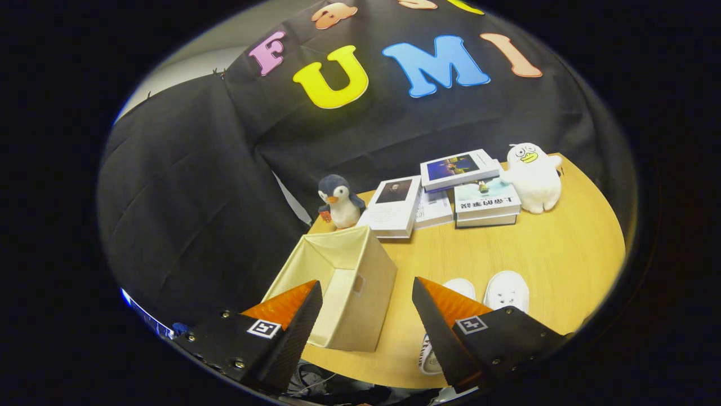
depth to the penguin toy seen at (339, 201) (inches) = 23.2
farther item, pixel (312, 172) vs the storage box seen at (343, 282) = pixel (312, 172)
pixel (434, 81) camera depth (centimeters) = 51.2
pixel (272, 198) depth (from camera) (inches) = 40.4
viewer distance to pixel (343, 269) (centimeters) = 50.4
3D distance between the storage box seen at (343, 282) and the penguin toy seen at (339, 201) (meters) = 0.288
